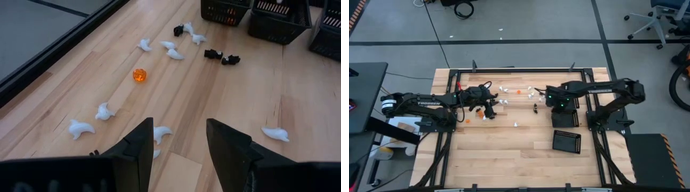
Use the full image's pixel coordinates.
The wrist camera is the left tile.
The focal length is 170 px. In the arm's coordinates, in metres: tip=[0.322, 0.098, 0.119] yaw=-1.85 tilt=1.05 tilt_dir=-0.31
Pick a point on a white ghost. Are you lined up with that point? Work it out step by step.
White ghost: at (161, 131)
Going straight down, the gripper lands at: (175, 181)
Gap right in the image ≈ -0.020 m
Gap up in the image ≈ 0.061 m
Image right, in the arm's axes = (cos(yaw), sin(yaw)) = (cos(-1.85), sin(-1.85)) = (-0.276, -0.961)
Image up, in the arm's axes = (-sin(yaw), cos(yaw)) = (0.961, -0.276)
Move = gap right · image right + gap up · image up = -0.020 · (-0.276, -0.961) + 0.061 · (0.961, -0.276) = (0.064, 0.002) m
New position = tip + move = (0.322, 0.098) + (0.064, 0.002) = (0.386, 0.100) m
Length of the move = √(0.064² + 0.002²) = 0.064 m
Lined up (within 0.02 m)? 0.064 ≥ 0.02, so no
